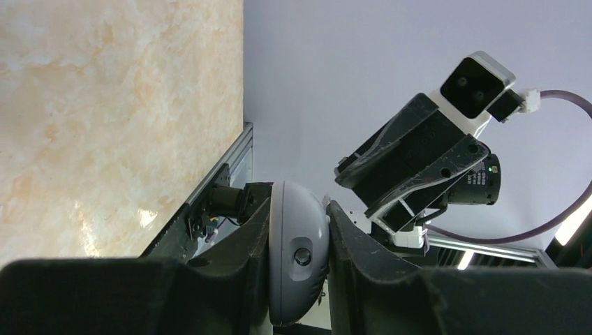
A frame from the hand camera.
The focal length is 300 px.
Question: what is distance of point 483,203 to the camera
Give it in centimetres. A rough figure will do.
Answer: I'd say 31 centimetres.

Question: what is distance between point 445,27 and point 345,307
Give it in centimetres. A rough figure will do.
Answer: My estimate is 75 centimetres.

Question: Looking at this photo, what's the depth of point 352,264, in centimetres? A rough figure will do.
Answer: I'd say 8 centimetres.

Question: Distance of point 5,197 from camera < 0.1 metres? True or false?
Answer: false

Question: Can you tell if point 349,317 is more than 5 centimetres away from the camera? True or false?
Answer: true

